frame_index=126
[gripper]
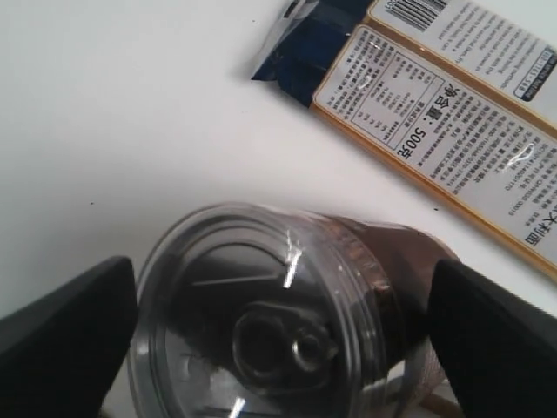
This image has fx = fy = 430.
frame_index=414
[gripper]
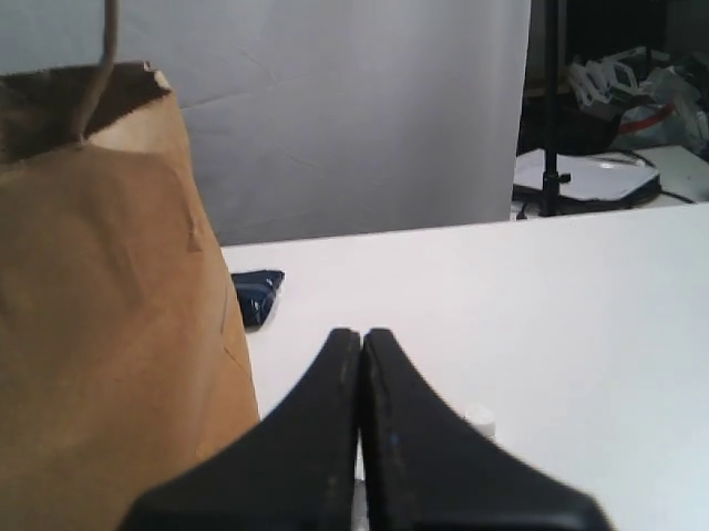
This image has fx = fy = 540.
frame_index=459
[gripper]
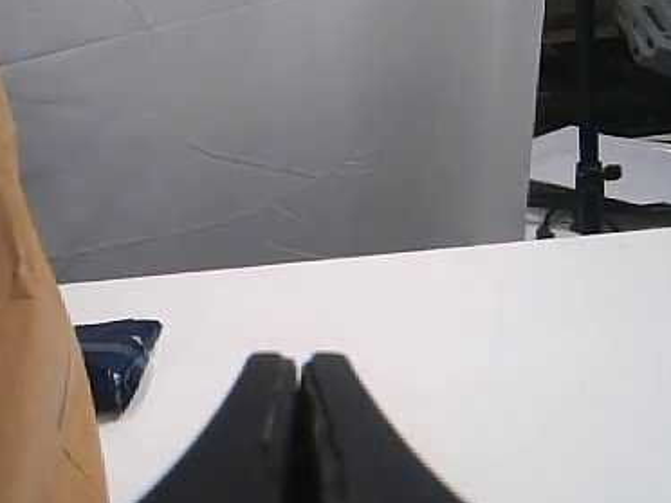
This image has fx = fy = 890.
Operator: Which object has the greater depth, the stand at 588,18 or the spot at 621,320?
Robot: The stand at 588,18 is the farther one.
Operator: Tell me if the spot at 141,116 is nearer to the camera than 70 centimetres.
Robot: nope
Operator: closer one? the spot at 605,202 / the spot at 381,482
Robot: Looks like the spot at 381,482.
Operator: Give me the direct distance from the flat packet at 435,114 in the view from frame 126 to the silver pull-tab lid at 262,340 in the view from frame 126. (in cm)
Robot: Looks like 14.5 centimetres.
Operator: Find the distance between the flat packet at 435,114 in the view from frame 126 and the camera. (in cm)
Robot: The depth is 20.3 centimetres.
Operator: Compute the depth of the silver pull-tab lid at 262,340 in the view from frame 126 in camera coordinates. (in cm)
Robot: It's roughly 10.5 centimetres from the lens.
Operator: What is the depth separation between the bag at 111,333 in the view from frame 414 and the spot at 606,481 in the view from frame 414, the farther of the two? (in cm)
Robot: by 15.7 centimetres
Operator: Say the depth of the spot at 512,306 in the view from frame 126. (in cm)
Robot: Roughly 9.0 centimetres from the viewpoint.
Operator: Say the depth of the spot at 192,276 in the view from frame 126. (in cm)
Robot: Roughly 12.0 centimetres from the viewpoint.
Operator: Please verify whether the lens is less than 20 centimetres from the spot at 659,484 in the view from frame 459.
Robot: nope
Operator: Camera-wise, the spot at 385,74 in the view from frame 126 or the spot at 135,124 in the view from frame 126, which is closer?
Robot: The spot at 385,74 in the view from frame 126, I think.
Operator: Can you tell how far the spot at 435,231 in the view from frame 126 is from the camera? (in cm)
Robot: About 21.4 centimetres from the camera.
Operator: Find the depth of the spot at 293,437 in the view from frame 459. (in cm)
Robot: It's about 9.7 centimetres away.
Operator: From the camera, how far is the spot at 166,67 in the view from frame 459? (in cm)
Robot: Roughly 100.5 centimetres.
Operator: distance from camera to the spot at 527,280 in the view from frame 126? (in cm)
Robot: Close to 20.5 centimetres.
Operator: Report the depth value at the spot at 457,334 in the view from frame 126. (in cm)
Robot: About 10.7 centimetres from the camera.
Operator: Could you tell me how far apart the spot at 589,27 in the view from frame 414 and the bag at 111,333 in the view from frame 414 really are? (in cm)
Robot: It's about 339.2 centimetres.
